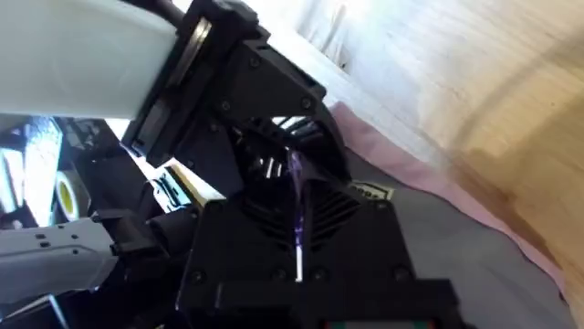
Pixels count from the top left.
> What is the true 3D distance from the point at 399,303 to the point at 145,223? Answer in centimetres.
42.0 cm
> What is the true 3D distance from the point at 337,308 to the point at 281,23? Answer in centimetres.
31.4 cm
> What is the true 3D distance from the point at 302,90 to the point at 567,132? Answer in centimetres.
18.7 cm
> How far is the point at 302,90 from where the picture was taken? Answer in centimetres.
17.5 cm
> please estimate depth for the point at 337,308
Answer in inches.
3.7 in
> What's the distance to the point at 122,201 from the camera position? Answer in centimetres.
63.5 cm
